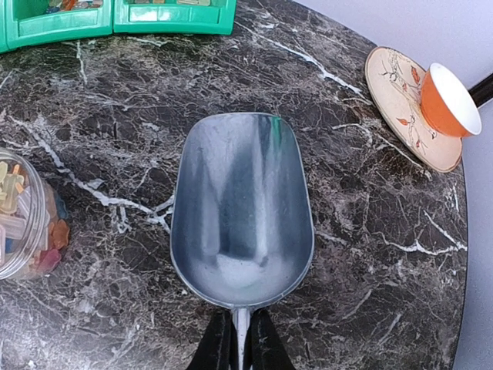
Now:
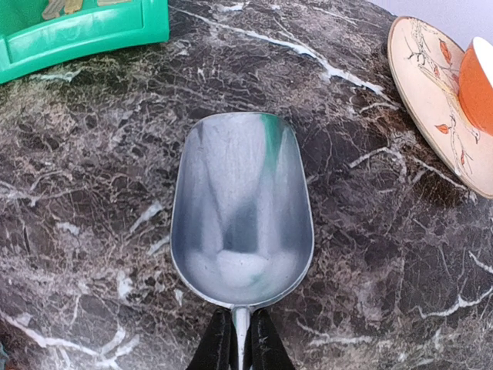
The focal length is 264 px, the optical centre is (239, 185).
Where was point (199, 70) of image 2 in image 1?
[244, 58]
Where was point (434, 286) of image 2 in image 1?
[393, 222]
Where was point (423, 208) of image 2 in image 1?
[384, 167]
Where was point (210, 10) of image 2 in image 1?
[253, 25]
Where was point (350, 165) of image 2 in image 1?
[333, 127]
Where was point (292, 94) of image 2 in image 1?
[299, 82]
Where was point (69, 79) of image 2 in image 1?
[159, 45]
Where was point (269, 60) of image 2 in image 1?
[287, 61]
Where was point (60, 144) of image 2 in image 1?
[151, 79]
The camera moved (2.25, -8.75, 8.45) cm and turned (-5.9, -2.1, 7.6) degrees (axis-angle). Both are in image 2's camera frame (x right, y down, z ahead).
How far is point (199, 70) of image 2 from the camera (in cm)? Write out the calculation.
In image 1: (244, 58)
Lens distortion: too large to triangulate
Depth ≈ 16.7 cm
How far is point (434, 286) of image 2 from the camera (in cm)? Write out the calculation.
In image 1: (393, 222)
Lens distortion: too large to triangulate
Depth ≈ 15.9 cm
